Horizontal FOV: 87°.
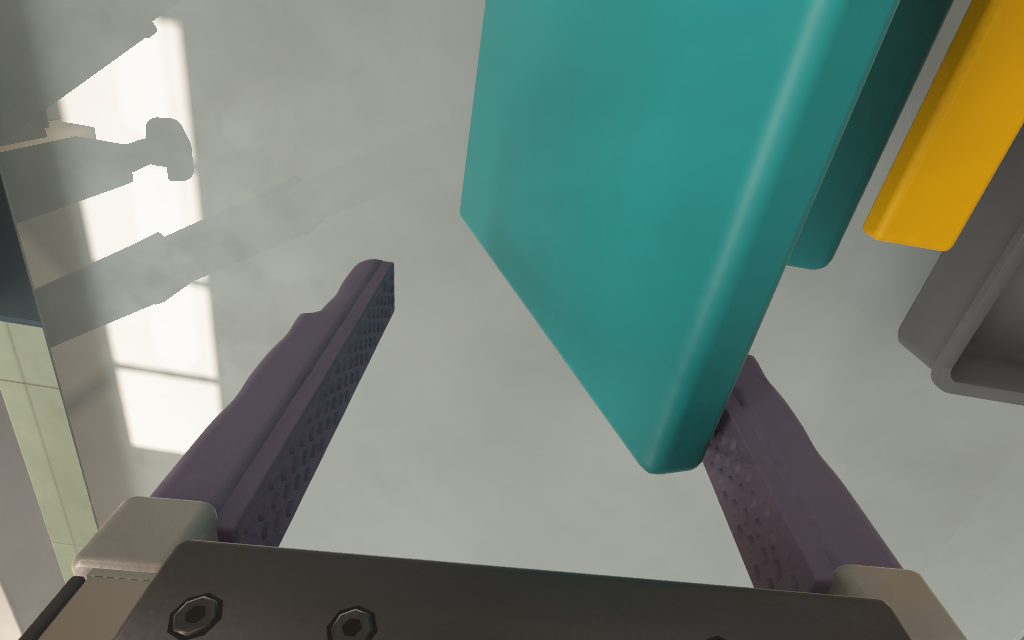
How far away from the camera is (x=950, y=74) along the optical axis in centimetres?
17.3

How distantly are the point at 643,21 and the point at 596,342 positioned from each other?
0.066m

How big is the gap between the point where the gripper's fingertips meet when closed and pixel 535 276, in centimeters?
1.3

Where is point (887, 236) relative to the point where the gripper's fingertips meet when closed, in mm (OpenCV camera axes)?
(131, -24, 27)

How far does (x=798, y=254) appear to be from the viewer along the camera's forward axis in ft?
0.804

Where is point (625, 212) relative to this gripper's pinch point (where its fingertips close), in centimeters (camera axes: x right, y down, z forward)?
(1.9, -1.6, -5.5)

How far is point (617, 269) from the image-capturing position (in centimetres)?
11.6

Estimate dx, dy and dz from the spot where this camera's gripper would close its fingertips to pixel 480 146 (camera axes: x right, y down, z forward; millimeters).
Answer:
(-16, -59, 36)

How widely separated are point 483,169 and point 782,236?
134 mm

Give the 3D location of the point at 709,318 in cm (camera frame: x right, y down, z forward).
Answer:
(3.3, 0.0, 9.2)

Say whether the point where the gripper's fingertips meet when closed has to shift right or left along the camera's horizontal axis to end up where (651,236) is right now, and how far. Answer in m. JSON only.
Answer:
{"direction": "right", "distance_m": 0.023}

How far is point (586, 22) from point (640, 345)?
3.05 inches

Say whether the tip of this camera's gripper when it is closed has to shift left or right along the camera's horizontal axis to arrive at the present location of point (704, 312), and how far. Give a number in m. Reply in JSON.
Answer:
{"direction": "right", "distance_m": 0.028}

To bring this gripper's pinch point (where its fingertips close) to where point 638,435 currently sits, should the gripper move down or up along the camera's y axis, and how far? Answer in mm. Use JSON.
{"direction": "down", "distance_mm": 30}

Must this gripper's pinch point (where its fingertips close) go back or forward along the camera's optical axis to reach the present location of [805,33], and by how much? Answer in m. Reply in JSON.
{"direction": "back", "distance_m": 0.096}

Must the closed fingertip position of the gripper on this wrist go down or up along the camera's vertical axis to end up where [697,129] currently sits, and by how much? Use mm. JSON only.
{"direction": "up", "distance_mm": 26}

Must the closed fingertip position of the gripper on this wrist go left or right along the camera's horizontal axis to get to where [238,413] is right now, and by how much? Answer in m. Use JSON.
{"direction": "left", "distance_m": 0.052}

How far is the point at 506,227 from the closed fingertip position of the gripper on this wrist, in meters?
0.027

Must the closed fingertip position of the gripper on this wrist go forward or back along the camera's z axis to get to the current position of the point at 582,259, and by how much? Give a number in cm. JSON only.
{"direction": "back", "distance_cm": 3.8}

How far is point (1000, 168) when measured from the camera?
0.291m
